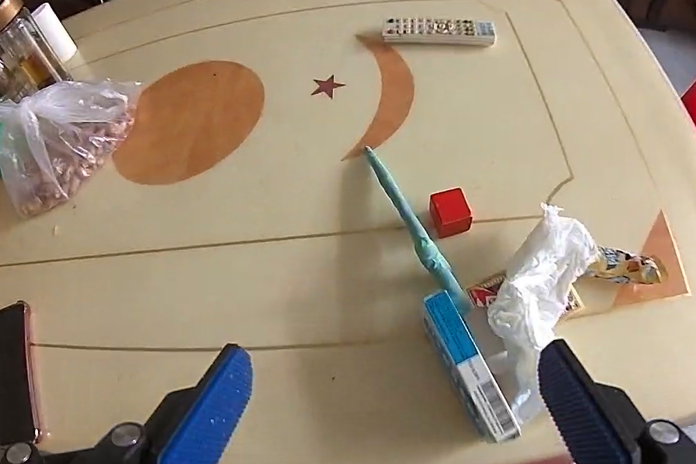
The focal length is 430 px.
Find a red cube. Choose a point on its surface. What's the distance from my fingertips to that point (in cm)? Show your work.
Where the fingertips would meet: pixel (398, 349), depth: about 13.1 cm
Red cube: pixel (450, 211), depth: about 35.6 cm
Forward = object depth - fingertip depth = 35.6 - 13.1 = 22.5 cm
Right of the fingertips: about 4.4 cm
Down from the fingertips: about -5.8 cm
Straight-line distance = sqrt(forward^2 + right^2 + down^2) = sqrt(22.5^2 + 4.4^2 + (-5.8)^2) = 23.6 cm
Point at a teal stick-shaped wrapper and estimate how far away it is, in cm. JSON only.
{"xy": [409, 221], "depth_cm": 35.0}
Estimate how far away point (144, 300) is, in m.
0.354
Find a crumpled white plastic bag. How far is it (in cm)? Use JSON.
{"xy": [543, 277], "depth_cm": 30.5}
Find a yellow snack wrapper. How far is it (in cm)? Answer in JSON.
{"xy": [626, 270], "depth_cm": 33.8}
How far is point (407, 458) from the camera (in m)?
0.300
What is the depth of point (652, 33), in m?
1.215
